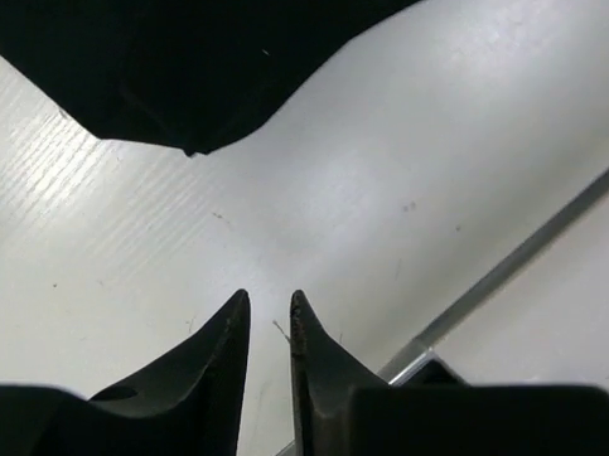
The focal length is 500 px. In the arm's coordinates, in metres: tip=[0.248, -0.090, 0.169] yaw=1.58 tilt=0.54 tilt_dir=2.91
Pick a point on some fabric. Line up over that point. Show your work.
Fabric: at (165, 39)
Going straight down, the gripper lands at: (241, 178)
Offset right in the image ~ -0.038 m
Offset up in the image ~ 0.076 m
Image right, in the arm's axes = (cos(yaw), sin(yaw)) = (cos(1.58), sin(1.58)) = (-0.009, 1.000)
Image up, in the arm's axes = (-sin(yaw), cos(yaw)) = (-1.000, -0.009)
Move = offset right * image right + offset up * image up = -0.038 * (-0.009, 1.000) + 0.076 * (-1.000, -0.009) = (-0.076, -0.039) m
Target = tip + move = (0.248, -0.090) + (-0.076, -0.039) = (0.172, -0.129) m
Distance to move = sqrt((-0.076)**2 + (-0.039)**2) = 0.085 m
Lined up before moving (within 0.02 m)? 0.085 >= 0.02, so no
